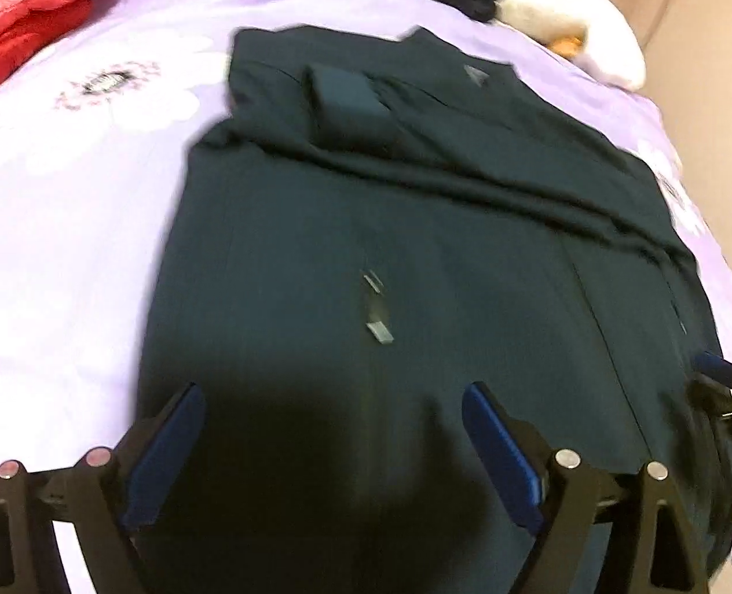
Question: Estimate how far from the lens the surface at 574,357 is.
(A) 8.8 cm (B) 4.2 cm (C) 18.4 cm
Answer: C

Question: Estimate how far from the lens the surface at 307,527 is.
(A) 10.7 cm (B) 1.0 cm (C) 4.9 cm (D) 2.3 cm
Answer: A

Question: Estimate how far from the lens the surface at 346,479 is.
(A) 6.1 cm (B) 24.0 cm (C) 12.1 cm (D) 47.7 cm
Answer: C

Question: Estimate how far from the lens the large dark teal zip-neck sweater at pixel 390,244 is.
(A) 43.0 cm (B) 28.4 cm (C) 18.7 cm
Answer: C

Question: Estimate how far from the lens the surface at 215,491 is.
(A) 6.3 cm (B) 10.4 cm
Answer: B

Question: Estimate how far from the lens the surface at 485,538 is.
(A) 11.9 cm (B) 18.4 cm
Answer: A

